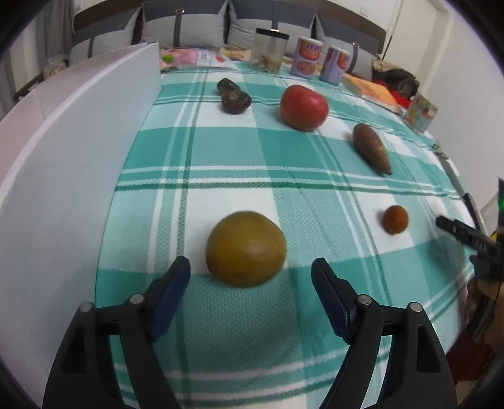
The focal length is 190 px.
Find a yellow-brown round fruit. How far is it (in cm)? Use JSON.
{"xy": [246, 249], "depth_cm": 10.3}
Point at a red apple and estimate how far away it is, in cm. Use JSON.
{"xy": [304, 107], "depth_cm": 21.2}
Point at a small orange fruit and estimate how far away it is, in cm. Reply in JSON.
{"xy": [395, 219], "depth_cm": 15.6}
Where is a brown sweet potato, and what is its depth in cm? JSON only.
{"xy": [372, 148], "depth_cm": 21.5}
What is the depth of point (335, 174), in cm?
20.5
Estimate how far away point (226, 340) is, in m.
0.103
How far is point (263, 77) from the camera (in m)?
0.365
